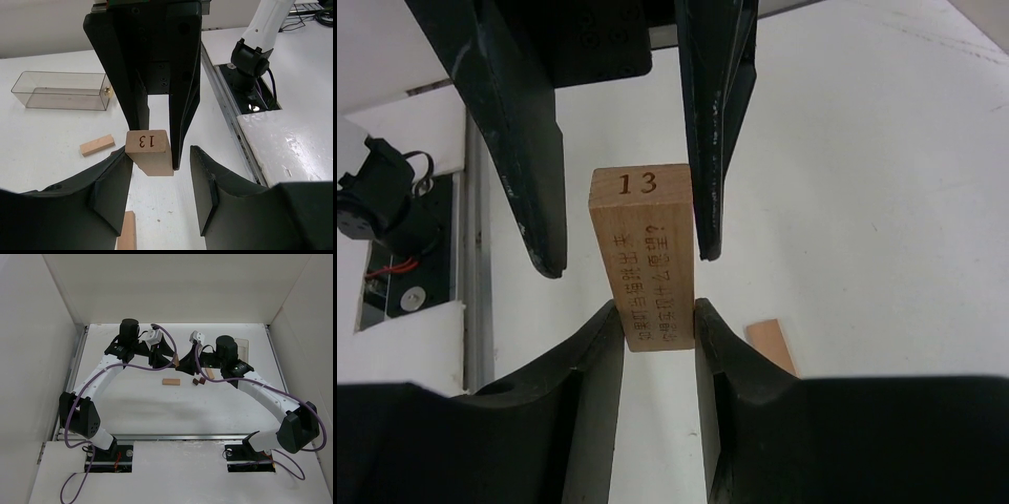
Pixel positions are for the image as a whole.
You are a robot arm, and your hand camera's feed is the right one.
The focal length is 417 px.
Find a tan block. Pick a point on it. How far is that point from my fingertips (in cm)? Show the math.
Where the fingertips would meet: pixel (660, 308), depth ≈ 14.9 cm
Tan block: pixel (642, 242), depth ≈ 10.9 cm
Forward = object depth - fingertip depth = 10.9 - 14.9 = -4.0 cm
Right of the fingertips ≈ -0.3 cm
Down from the fingertips ≈ -2.3 cm
Total distance = √(forward² + right² + down²) = √((-4.0)² + (-0.3)² + (-2.3)²) = 4.6 cm
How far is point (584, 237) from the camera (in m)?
0.486
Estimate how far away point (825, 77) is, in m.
0.555
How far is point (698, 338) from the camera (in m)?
0.106
